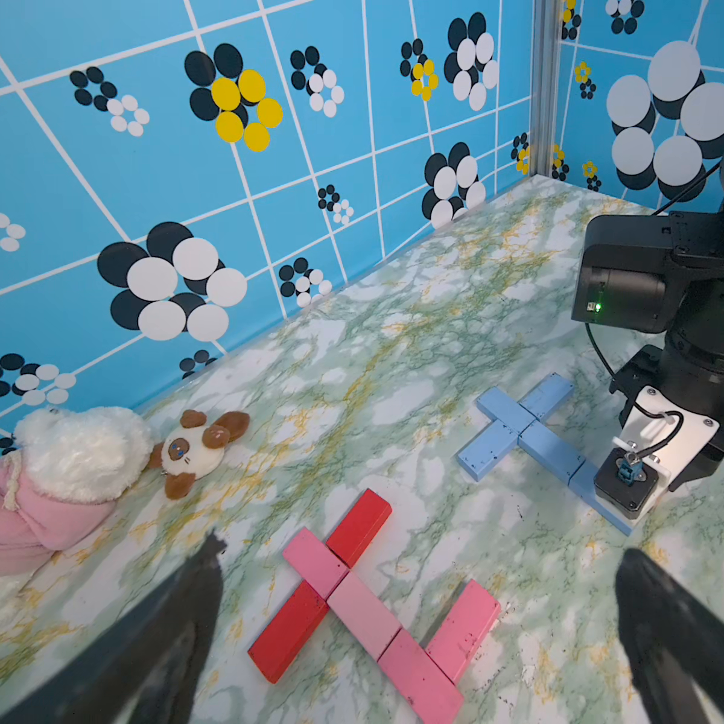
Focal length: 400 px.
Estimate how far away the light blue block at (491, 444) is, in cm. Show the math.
Actual size ≈ 6.3 cm
Opposite edges: (466, 470), (509, 427)
Size in the image = sqrt((509 - 466)^2 + (470 - 427)^2) = 61 px
Depth = focal length * actual size / size in the image = 400 * 6.3 / 61 = 41.3 cm
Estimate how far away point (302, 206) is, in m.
0.621
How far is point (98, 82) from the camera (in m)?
0.419
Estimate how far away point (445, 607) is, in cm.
33.7
